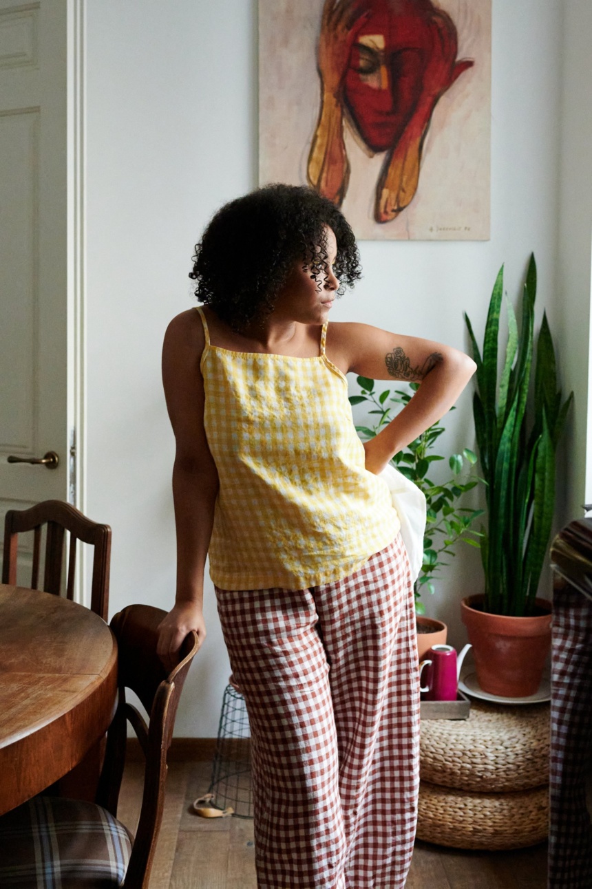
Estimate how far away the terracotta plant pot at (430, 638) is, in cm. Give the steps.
Edges: (419, 615), (419, 661)
Real size ≈ 14.2 cm
Apparent size = 661 - 615 = 46 px
Focal length ≈ 770 px
Depth = focal length × real size / apparent size = 770 × 14.2 / 46 = 237.7 cm
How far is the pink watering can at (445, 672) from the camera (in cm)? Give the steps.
Edges: (445, 644), (445, 701)
Real size ≈ 16.8 cm
Apparent size = 701 - 644 = 57 px
Depth = focal length × real size / apparent size = 770 × 16.8 / 57 = 226.9 cm
